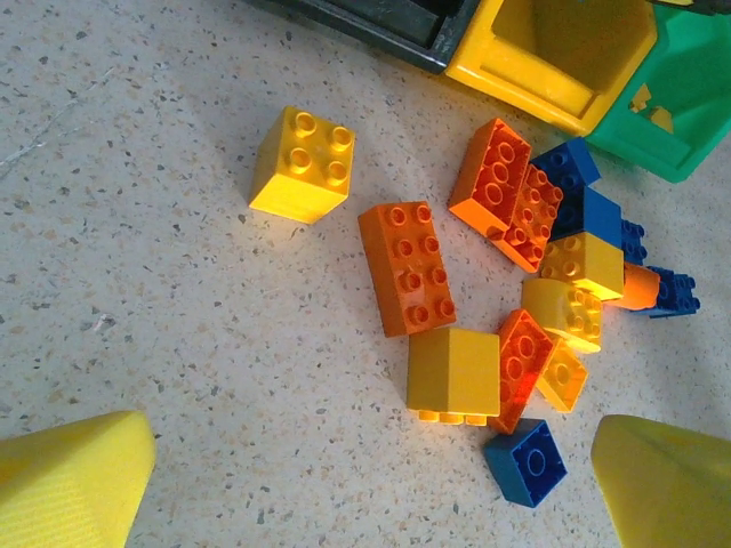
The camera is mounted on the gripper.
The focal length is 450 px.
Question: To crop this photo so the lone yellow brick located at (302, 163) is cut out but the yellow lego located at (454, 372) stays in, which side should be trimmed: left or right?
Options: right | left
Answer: left

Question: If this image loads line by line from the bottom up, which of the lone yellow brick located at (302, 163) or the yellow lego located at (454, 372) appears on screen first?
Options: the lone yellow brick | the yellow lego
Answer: the yellow lego

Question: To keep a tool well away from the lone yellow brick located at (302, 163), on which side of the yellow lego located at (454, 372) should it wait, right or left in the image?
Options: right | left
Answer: right

